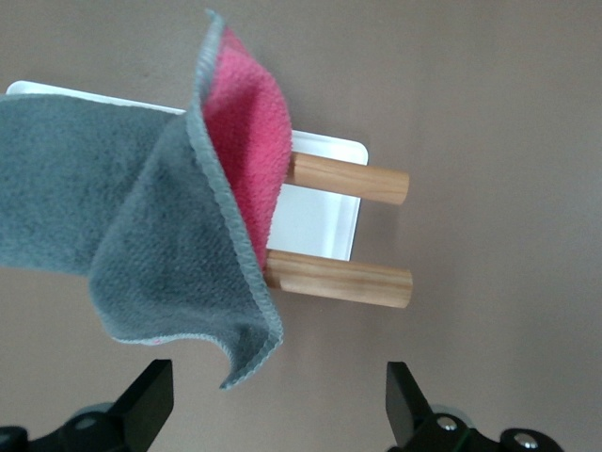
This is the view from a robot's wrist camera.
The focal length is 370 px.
Operator: Figure out whether point x=277, y=161 or point x=311, y=360 is nearer the camera. Reply in plain English.
Robot: Point x=277, y=161 sits closer.
Operator: What distance separates point x=54, y=63 from point x=311, y=360? A rough figure will do. Reply in plain English.
Robot: My estimate is 27 centimeters.
Operator: How far off is point x=32, y=78 from whoever took this picture? A rough figure will do. Reply in plain English.
Robot: Somewhere near 24 centimeters.
Operator: If you measured straight from point x=361, y=224 to point x=330, y=322 with a ruler, what would you get? A rough figure will do. Reply in plain English.
Robot: Around 8 centimeters.
